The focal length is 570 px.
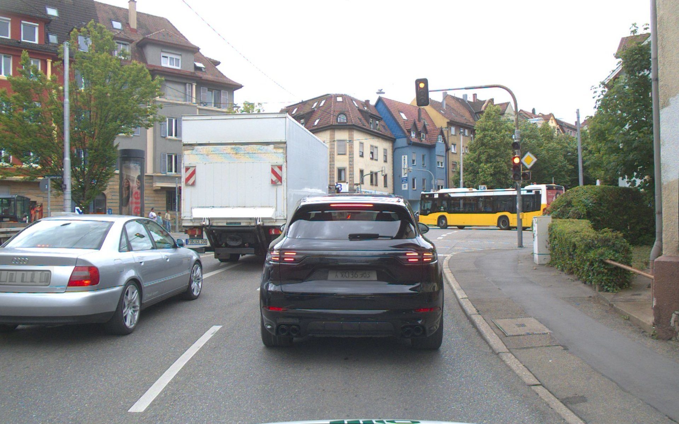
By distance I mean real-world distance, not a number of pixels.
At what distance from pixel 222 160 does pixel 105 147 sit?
61.0 ft

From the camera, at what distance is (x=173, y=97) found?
53982 mm

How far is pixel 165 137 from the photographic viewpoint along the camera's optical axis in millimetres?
52866

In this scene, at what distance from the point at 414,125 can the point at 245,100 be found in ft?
105

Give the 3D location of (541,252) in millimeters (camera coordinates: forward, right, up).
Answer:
(12939, 4463, -952)

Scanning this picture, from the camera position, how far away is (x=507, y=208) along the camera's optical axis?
41334mm

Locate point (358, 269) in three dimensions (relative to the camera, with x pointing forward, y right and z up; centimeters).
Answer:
(548, 13, -56)

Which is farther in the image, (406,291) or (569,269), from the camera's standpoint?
(569,269)

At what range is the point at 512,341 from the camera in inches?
255

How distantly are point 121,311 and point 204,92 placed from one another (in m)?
52.5

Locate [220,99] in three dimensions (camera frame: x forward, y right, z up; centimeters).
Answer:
(5768, -1261, 1055)

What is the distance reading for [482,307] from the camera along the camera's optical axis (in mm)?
8152

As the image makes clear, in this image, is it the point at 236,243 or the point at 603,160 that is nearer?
the point at 236,243

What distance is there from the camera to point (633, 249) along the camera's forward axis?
9.01 metres

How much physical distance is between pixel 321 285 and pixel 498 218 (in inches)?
1488

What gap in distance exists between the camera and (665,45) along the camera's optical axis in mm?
6417

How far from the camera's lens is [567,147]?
246 ft

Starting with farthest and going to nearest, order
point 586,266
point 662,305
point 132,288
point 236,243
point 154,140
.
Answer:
point 154,140
point 236,243
point 586,266
point 132,288
point 662,305

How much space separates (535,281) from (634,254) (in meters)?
1.87

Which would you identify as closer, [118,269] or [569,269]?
[118,269]

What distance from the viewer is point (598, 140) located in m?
17.2

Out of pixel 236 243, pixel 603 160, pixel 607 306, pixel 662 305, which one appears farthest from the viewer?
pixel 603 160

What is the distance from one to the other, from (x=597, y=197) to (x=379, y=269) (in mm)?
12090
